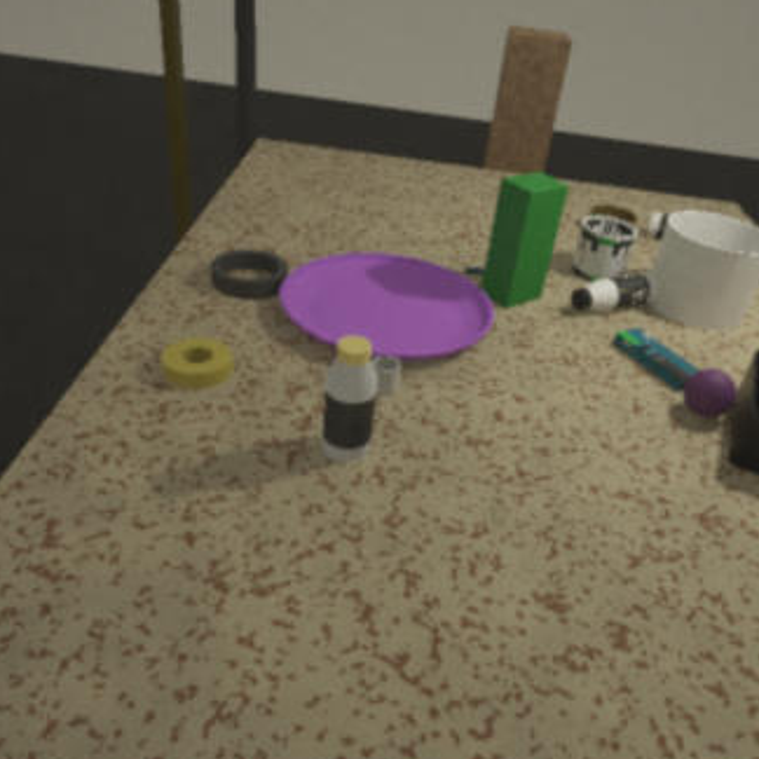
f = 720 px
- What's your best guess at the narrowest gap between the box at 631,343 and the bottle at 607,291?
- About 0.060 metres
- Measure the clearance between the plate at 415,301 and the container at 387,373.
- About 0.018 metres
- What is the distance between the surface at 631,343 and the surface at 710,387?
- About 0.146 metres
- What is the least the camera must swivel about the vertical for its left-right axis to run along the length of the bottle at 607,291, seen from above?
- About 27°
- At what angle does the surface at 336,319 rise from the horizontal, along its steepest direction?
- About 0°
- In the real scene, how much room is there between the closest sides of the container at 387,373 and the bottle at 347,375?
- About 0.073 metres
